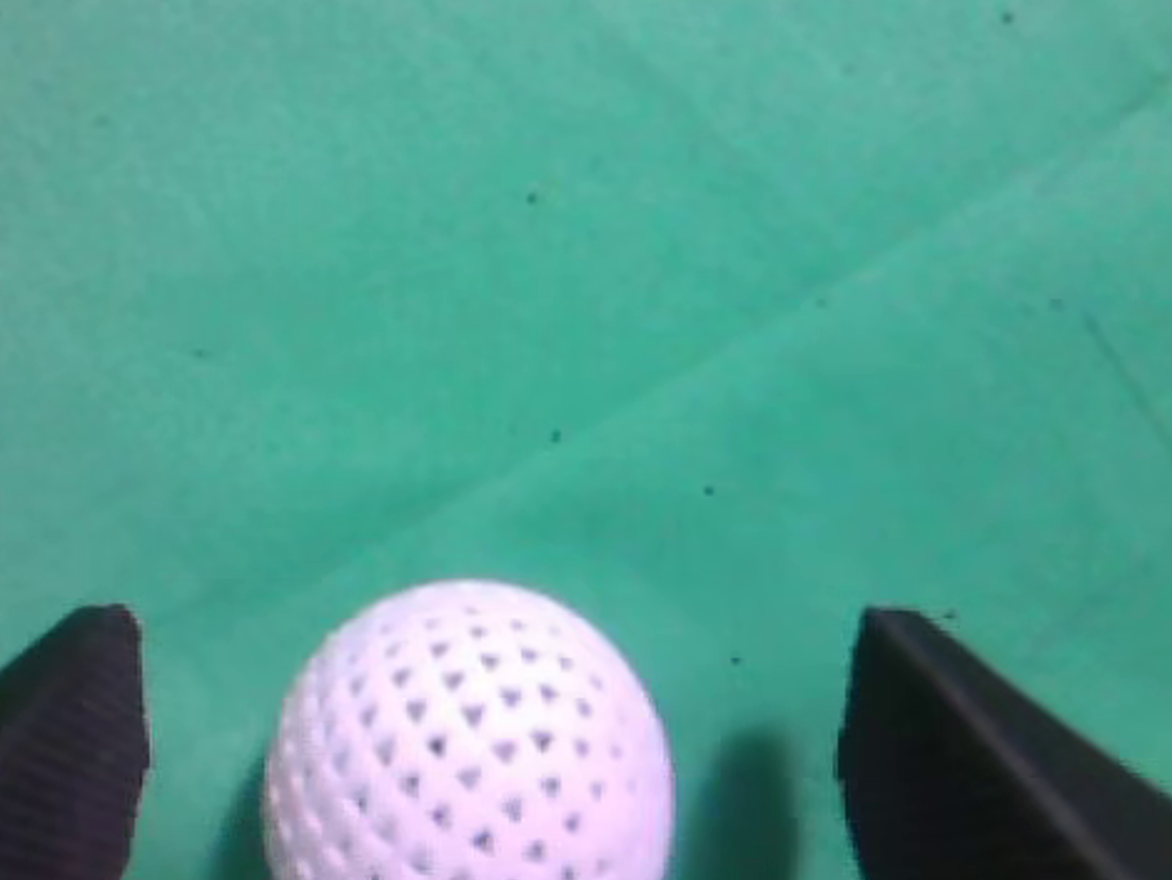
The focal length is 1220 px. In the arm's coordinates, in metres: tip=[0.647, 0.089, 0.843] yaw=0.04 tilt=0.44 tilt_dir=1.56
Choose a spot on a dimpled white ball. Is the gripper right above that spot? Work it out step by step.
Dimpled white ball: at (472, 781)
Going straight down, the gripper lands at: (504, 700)
Gap right in the picture: about -0.003 m
Gap up in the picture: about -0.004 m
Picture right, in the arm's axes = (cos(yaw), sin(yaw)) = (cos(0.04), sin(0.04)) = (0.999, 0.040)
Picture up, in the arm's axes = (-sin(yaw), cos(yaw)) = (-0.040, 0.999)
Move = gap right * picture right + gap up * picture up = -0.003 * (0.999, 0.040) + (-0.004) * (-0.040, 0.999) = (-0.003, -0.004) m
New position = tip + move = (0.647, 0.089) + (-0.003, -0.004) = (0.644, 0.085) m
Length of the move = sqrt((-0.003)^2 + (-0.004)^2) = 0.005 m
Lined up (within 0.02 m)? 0.005 < 0.02, so yes
